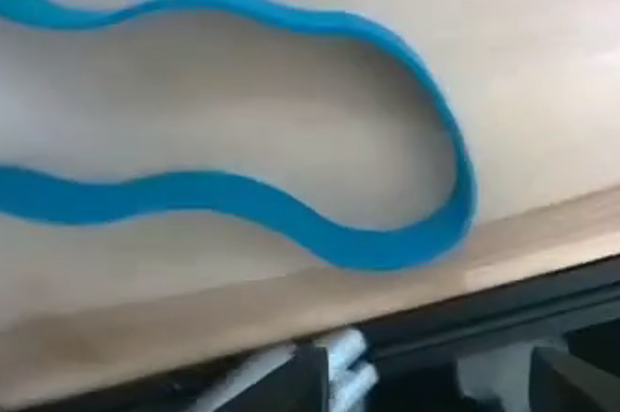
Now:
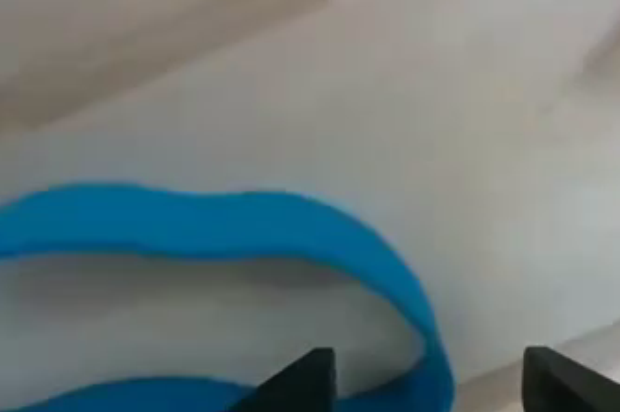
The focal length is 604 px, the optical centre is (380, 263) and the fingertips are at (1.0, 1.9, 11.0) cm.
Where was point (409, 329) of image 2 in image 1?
[446, 161]
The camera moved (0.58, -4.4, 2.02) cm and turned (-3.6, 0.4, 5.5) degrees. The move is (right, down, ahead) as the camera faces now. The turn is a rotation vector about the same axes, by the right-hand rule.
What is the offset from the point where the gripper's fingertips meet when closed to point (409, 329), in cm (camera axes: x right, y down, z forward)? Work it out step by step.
In image 1: (446, 161)
Lens distortion: small
Corrected for the turn = (446, 161) rotated by (3.6, -0.4, -5.5) degrees = (431, 116)
Parallax in y = 116 - 329 = -213 px
Pixels from centre = 116 - 263 = -147 px
Depth = (focal length * move down - pixels from centre * move ahead) / parallax = (604 * (-4.4) - (-147) * 2.02) / (-213) = (-2657.6 - (-296.94)) / (-213) = -2360.66 / (-213) = 11.1 cm
Right of the camera = (x - centre x) * depth / focal length = (409 - 380) * 11.1 / 604 = 0.5 cm
Down from the camera = (y - centre y) * depth / focal length = (329 - 263) * 11.1 / 604 = 1.2 cm
Offset = (right, down, depth) - fingertips = (0.5, 1.2, 11.1) - (1.0, 1.9, 11.0) = (-0.5, -0.7, 0.1) cm
Would closing now pinch that exact spot? yes
